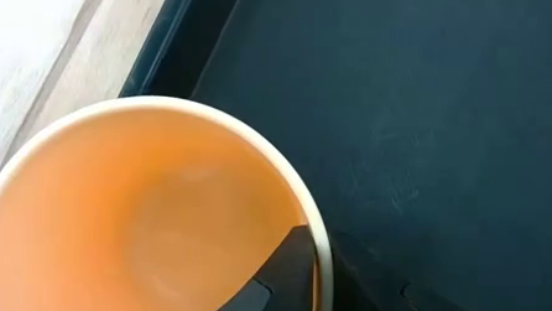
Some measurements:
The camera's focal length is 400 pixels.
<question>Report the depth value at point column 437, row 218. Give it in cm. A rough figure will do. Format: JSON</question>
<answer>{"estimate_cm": 19}</answer>
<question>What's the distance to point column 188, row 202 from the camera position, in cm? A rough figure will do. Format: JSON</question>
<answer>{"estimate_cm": 14}</answer>
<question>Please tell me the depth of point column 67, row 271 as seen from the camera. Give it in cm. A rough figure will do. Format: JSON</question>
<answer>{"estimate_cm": 12}</answer>
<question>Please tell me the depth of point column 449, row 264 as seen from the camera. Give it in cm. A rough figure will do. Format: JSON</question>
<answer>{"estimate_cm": 19}</answer>
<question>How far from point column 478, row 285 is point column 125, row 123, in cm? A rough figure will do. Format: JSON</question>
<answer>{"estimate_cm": 17}</answer>
